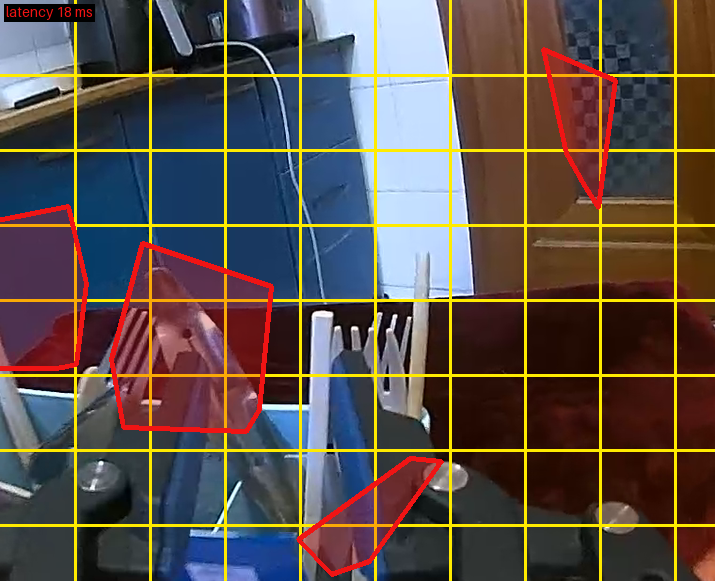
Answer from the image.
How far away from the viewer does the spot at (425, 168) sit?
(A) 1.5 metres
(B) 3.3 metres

A

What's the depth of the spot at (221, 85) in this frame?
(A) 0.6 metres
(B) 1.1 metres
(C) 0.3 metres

B

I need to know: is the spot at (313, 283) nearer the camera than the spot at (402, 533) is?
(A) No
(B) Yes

A

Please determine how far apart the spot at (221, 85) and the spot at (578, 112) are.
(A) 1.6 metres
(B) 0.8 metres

B

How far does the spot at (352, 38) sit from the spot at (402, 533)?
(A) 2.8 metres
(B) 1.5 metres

B

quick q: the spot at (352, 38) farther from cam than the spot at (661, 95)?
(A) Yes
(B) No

A

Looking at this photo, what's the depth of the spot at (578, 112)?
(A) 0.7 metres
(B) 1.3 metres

B

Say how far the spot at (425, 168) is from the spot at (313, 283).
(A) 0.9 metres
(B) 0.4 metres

B

